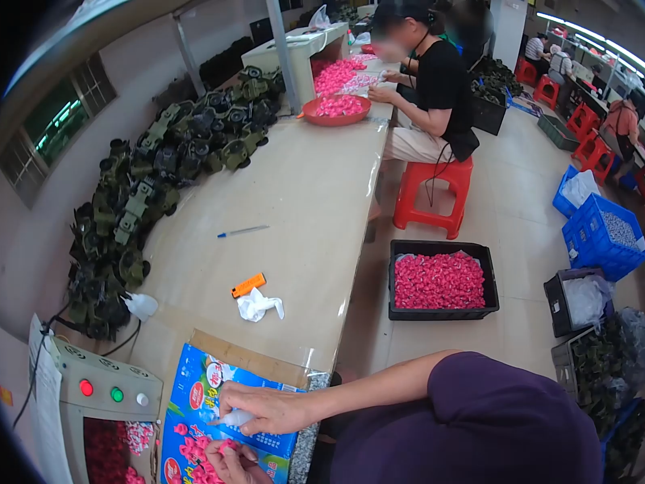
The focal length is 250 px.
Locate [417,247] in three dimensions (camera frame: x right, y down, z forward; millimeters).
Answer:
(496, 27, 1235)

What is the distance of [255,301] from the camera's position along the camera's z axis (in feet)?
1.55

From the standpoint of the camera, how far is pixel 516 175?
1.73 metres

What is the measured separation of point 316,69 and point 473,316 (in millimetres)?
1478

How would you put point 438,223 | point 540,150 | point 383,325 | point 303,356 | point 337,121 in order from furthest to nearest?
point 540,150 > point 438,223 > point 383,325 > point 337,121 > point 303,356

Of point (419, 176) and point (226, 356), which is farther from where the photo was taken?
point (419, 176)

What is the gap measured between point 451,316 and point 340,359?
0.56 meters

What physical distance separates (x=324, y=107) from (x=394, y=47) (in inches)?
22.19

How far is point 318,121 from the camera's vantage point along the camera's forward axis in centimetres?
81.2

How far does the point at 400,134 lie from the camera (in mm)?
918

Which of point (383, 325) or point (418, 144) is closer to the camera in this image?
point (418, 144)

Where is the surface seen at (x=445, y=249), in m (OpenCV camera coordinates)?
(0.640, 0.033, 1.188)

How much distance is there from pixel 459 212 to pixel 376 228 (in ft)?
1.66

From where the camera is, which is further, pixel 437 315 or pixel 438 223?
pixel 438 223

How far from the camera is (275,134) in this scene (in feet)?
2.69

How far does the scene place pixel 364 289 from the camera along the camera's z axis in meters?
1.21

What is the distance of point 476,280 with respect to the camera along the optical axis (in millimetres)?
1068

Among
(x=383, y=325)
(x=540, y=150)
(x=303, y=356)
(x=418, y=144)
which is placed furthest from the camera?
(x=540, y=150)

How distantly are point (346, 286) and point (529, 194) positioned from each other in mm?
2000

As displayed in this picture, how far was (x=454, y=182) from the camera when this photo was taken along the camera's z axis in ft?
3.42

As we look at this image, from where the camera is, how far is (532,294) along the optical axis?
3.507ft

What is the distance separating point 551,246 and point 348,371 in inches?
62.67

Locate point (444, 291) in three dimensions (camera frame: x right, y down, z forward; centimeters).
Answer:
(57.6, 23.5, 106.3)
